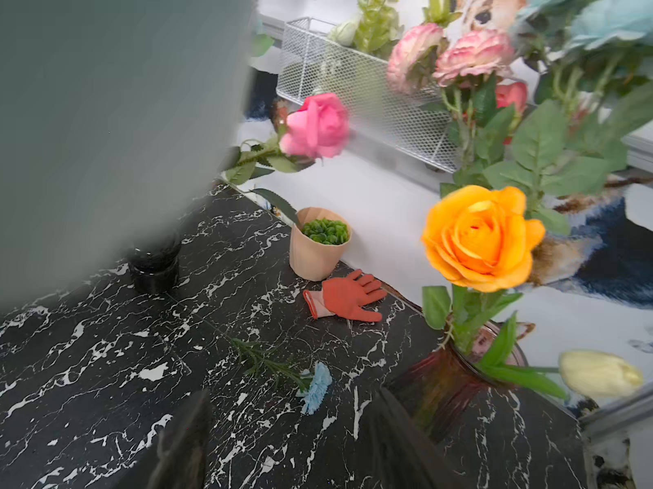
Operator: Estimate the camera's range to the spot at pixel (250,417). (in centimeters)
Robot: roughly 40.6 centimeters
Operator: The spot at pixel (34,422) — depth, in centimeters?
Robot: roughly 31.4 centimeters
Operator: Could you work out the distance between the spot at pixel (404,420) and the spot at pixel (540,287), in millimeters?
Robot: roughly 635 millimeters
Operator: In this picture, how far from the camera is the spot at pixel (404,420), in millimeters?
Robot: roughly 79 millimeters
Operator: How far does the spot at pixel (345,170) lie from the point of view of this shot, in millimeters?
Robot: roughly 682 millimeters
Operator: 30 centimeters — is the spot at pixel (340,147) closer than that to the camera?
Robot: yes
